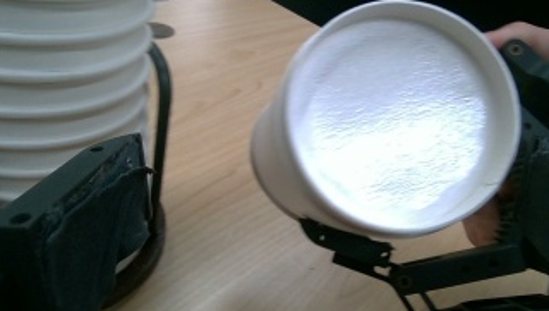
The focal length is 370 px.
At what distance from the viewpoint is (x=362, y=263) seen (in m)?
0.155

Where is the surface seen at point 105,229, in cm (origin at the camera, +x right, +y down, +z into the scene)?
(-3.2, 1.4, 7.3)

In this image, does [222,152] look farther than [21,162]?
Yes

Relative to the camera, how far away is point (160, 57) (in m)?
0.178

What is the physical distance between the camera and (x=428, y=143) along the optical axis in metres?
0.109

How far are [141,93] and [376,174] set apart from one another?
0.113m

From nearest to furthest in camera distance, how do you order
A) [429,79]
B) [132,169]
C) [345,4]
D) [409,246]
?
[132,169] → [429,79] → [409,246] → [345,4]

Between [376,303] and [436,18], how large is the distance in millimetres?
195

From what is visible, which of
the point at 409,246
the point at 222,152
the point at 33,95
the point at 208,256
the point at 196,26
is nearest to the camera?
the point at 33,95

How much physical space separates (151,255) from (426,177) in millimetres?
181

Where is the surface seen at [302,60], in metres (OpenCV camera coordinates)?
(0.008, -0.027, 0.104)

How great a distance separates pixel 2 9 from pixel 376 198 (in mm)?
122

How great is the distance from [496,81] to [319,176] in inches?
2.40

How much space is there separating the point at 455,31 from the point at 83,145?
0.142 metres

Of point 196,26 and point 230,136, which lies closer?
point 230,136

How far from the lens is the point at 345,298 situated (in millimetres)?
242

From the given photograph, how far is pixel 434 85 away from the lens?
10.9cm

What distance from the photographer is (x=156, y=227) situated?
238 mm

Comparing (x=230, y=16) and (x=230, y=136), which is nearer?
(x=230, y=136)

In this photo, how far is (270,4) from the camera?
0.650 meters

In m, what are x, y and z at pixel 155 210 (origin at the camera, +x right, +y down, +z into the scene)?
(-0.069, 0.032, 0.221)

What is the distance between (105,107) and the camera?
0.150 metres

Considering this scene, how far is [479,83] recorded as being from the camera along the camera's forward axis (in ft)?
0.359
